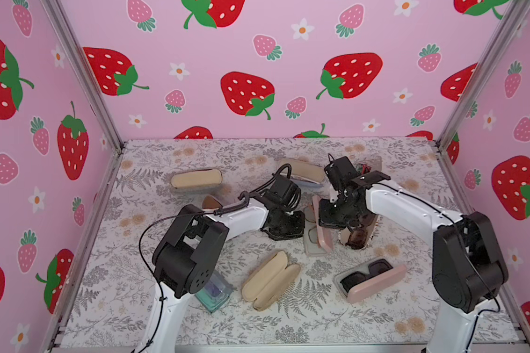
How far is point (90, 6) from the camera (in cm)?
88.9
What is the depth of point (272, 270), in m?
0.91
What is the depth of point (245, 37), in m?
0.98
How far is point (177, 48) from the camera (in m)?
1.00
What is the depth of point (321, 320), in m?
0.85
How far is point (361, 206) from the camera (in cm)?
69.8
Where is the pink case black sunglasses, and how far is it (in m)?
(356, 283), 0.820 m
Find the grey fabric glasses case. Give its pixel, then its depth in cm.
(202, 182), 111.0 cm
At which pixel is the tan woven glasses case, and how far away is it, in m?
(274, 277), 0.913 m
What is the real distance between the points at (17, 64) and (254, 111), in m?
0.66
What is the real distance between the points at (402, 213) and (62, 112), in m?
0.93
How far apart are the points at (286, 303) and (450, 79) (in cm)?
85.4
